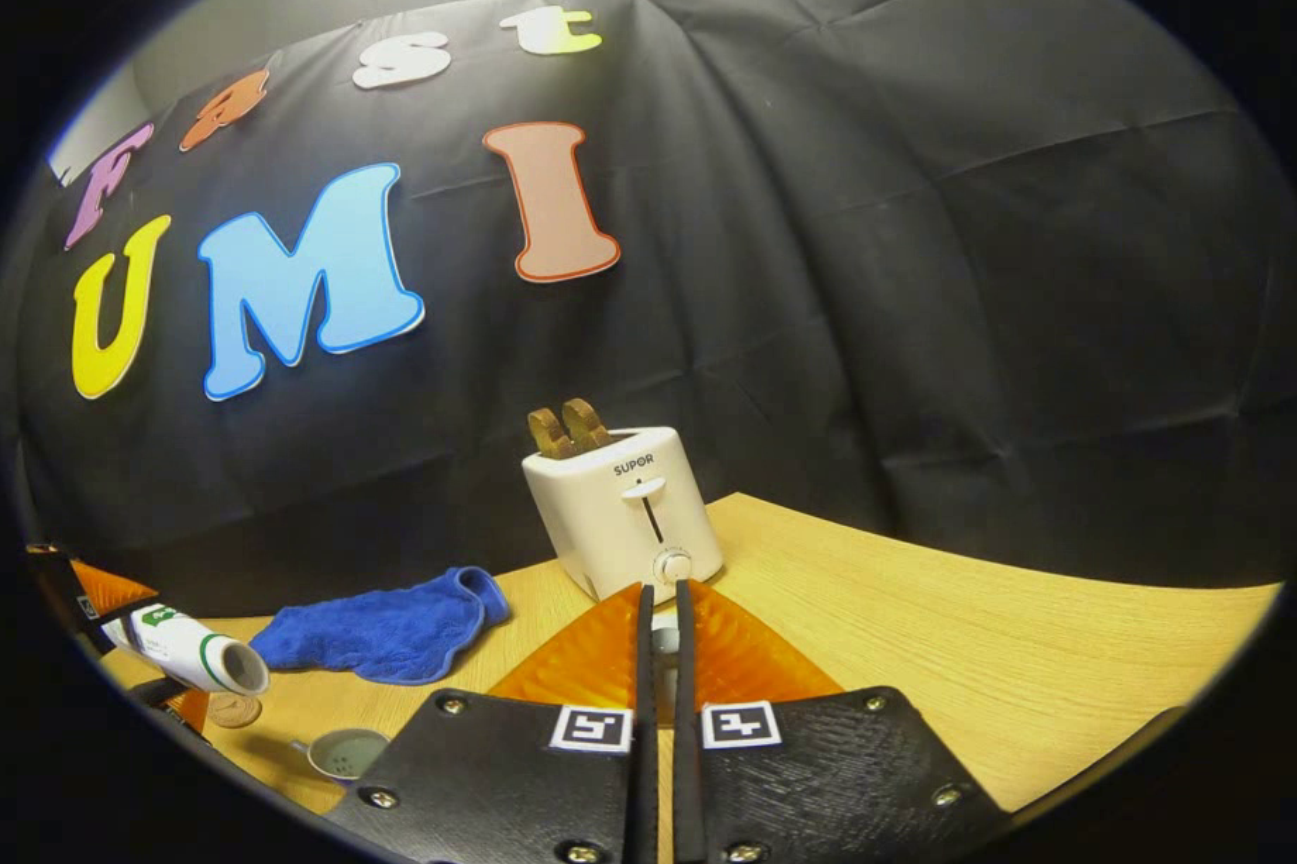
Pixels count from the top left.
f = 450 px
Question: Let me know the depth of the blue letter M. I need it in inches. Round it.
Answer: 20 inches

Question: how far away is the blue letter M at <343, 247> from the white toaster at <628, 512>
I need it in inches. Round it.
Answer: 22 inches

